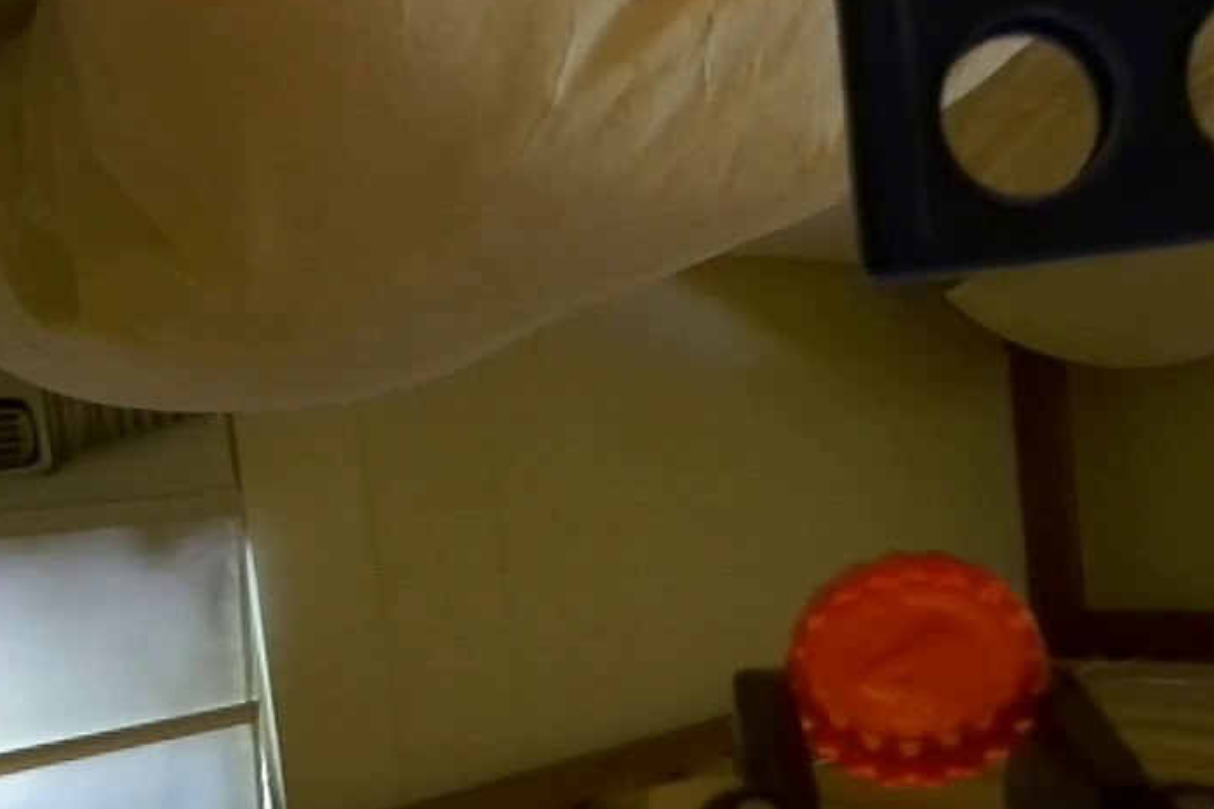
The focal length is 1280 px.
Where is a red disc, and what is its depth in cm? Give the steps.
Position in the image: (920, 653)
Edges: (886, 557), (950, 778)
Size in the image = √((950 − 886)² + (778 − 557)²) = 230 px
Actual size ≈ 2.9 cm
Depth = focal length × actual size ÷ size in the image = 1280 × 2.9 ÷ 230 = 16.1 cm
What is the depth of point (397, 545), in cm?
144.0
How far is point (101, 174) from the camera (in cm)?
47.7
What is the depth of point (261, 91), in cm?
42.8
